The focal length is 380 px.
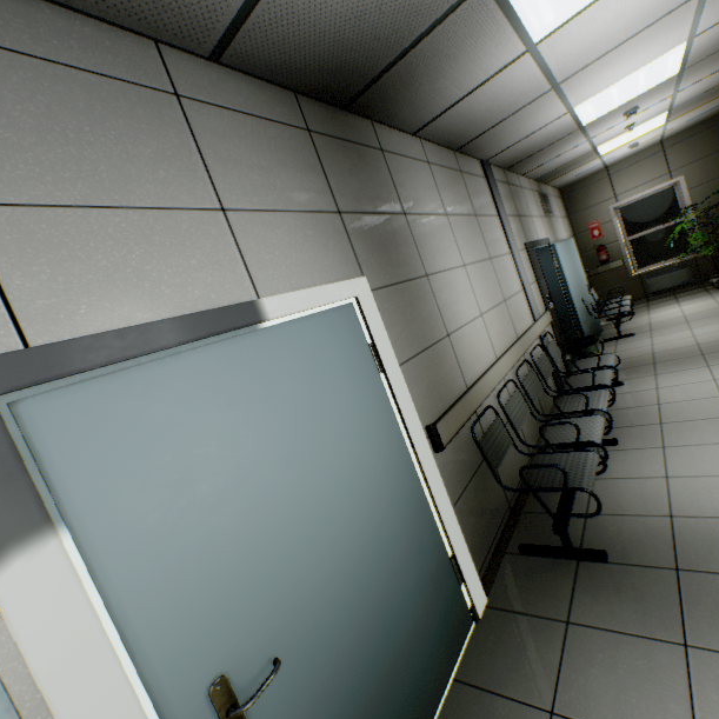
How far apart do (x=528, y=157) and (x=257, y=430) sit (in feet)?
19.0

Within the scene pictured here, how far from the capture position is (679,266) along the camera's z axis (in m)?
8.60

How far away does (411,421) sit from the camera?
7.33ft

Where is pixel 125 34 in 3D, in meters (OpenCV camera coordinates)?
(-0.89, -1.24, 1.44)

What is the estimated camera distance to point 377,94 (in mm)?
2487

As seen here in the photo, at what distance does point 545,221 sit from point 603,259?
10.5 feet

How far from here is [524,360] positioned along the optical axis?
4044 millimetres

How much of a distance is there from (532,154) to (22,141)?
5.93 metres

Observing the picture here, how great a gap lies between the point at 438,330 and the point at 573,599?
73.3 inches

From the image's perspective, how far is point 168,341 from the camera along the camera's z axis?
1.26 m

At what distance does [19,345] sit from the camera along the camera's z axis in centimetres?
99

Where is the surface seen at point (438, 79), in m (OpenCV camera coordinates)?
(0.53, -1.89, 2.59)

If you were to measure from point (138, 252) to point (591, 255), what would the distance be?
10.7 m

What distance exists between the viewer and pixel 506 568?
2608 millimetres

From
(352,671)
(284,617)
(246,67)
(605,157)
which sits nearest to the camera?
(284,617)

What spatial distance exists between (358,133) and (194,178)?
151cm

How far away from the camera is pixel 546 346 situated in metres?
4.82

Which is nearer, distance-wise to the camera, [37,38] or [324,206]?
[37,38]

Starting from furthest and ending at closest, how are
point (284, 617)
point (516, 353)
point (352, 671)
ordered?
point (516, 353), point (352, 671), point (284, 617)

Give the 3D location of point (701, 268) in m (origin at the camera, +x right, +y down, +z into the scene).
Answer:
(7.52, -1.98, 8.45)

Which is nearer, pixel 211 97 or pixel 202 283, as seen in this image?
pixel 202 283

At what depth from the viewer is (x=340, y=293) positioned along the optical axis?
2017 millimetres

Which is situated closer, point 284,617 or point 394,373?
point 284,617
